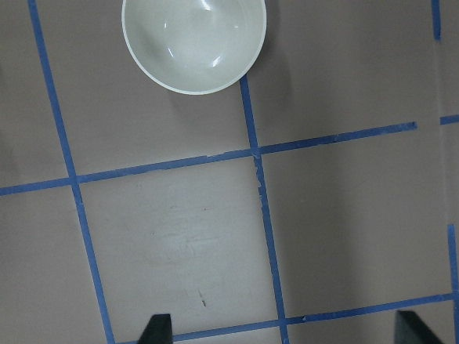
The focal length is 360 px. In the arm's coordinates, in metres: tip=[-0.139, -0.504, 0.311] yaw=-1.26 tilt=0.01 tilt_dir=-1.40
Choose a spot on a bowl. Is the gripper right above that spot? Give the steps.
Bowl: at (196, 46)
Spot straight below the gripper: (262, 205)
Gap right in the picture ≈ -0.077 m
Gap up in the picture ≈ 0.201 m
Picture right, in the arm's axes = (cos(yaw), sin(yaw)) = (cos(-1.26), sin(-1.26)) = (0.306, -0.952)
Picture up, in the arm's axes = (-sin(yaw), cos(yaw)) = (0.952, 0.306)
Move = gap right * picture right + gap up * picture up = -0.077 * (0.306, -0.952) + 0.201 * (0.952, 0.306) = (0.168, 0.135) m
Goal = tip + move = (-0.139, -0.504) + (0.168, 0.135) = (0.029, -0.369) m
Distance to move = sqrt(0.168^2 + 0.135^2) = 0.216 m
Lined up (within 0.02 m)? 0.216 >= 0.02, so no
